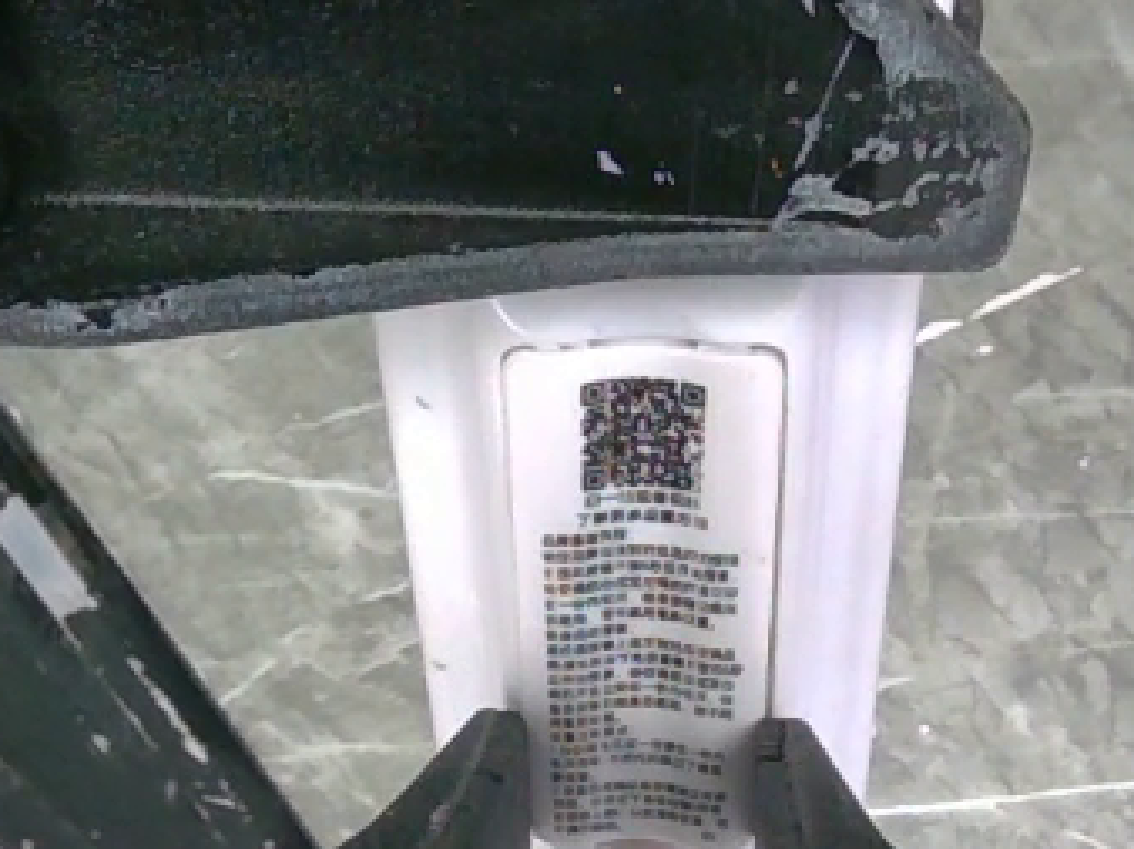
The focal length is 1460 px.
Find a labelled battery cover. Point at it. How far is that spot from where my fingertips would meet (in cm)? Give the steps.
Where the fingertips would meet: pixel (637, 733), depth ≈ 14.9 cm
Labelled battery cover: pixel (642, 424), depth ≈ 13.0 cm
Ahead = object depth − fingertip depth = 13.0 − 14.9 = -1.9 cm
Right of the fingertips ≈ 0.1 cm
Down from the fingertips ≈ -3.0 cm
Straight-line distance = √(ahead² + right² + down²) = √((-1.9)² + 0.1² + (-3.0)²) = 3.6 cm
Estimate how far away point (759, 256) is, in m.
0.108
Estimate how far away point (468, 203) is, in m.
0.104
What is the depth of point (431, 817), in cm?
10.9
